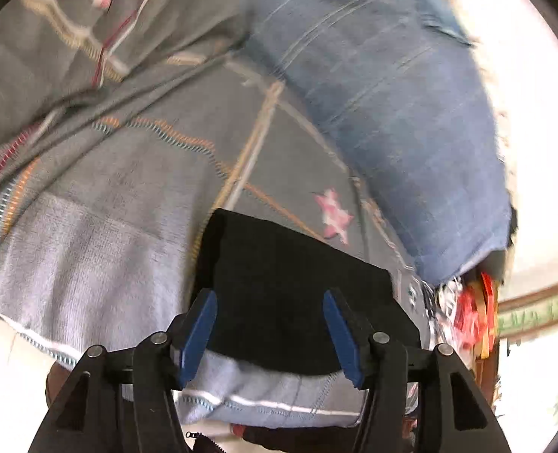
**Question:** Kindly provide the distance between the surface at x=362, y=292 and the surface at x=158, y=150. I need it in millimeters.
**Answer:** approx 294 millimetres

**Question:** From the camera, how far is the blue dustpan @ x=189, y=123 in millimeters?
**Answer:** I'd need a view that shows the blue dustpan, and this one doesn't.

